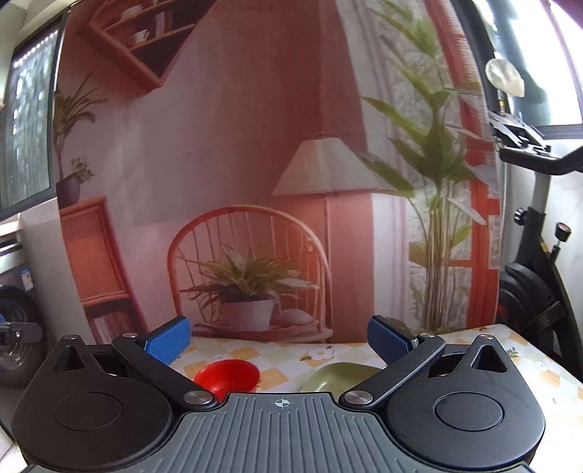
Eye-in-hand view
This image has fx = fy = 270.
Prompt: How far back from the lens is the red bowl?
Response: Depth: 469 mm.

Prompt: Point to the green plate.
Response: (x=341, y=377)

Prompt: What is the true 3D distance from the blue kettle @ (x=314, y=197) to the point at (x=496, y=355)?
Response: I don't see a blue kettle.

